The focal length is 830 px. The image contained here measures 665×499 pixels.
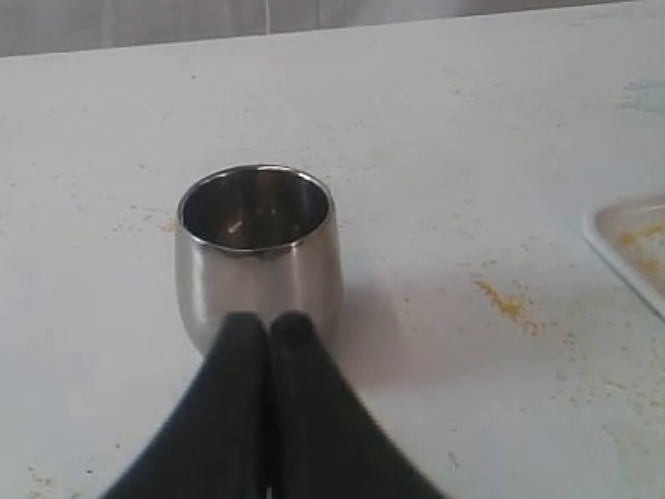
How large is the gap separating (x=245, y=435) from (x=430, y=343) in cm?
31.3

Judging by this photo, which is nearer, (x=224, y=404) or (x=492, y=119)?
(x=224, y=404)

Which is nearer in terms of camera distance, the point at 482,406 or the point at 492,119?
the point at 482,406

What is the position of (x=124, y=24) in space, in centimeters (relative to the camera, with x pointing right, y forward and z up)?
(-19.4, 75.3, 21.0)

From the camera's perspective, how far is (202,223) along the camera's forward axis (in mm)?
366

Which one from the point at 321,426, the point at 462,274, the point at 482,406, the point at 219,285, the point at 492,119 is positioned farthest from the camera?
the point at 492,119

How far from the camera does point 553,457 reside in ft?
1.120

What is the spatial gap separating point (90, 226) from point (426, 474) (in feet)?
0.798

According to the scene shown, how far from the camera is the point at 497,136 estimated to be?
551 mm

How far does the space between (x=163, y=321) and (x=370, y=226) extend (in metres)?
0.132

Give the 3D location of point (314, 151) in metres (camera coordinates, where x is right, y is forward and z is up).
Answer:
(-0.011, 0.540, 0.063)

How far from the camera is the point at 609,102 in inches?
23.10

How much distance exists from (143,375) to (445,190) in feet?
0.710

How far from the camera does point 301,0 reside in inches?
29.94

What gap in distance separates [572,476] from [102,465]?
17.8cm

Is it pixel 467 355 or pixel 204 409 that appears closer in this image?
pixel 204 409

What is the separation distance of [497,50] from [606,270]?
281 mm

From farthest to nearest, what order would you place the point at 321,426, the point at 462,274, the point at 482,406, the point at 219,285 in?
1. the point at 462,274
2. the point at 482,406
3. the point at 219,285
4. the point at 321,426

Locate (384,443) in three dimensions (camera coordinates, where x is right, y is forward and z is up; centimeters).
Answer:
(0.5, 8.7, -1.9)

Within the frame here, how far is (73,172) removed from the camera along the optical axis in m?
0.526

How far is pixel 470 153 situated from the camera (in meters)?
0.534

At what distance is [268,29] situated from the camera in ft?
2.537

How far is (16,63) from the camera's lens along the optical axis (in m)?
0.695
